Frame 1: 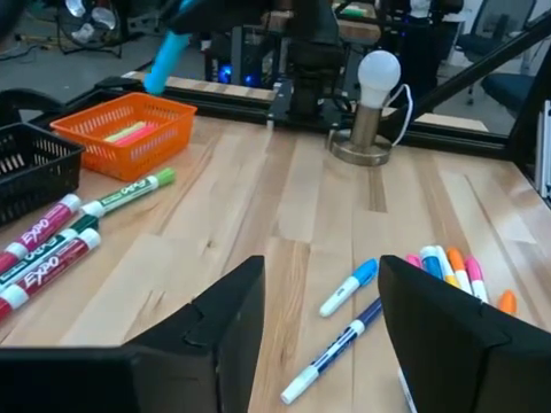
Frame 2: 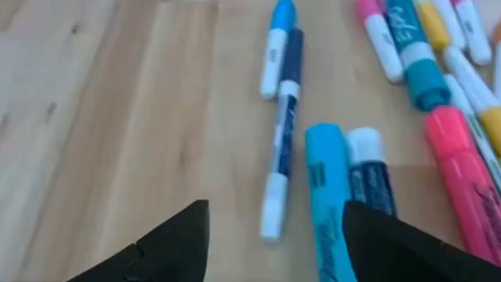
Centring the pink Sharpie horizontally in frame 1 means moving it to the right.
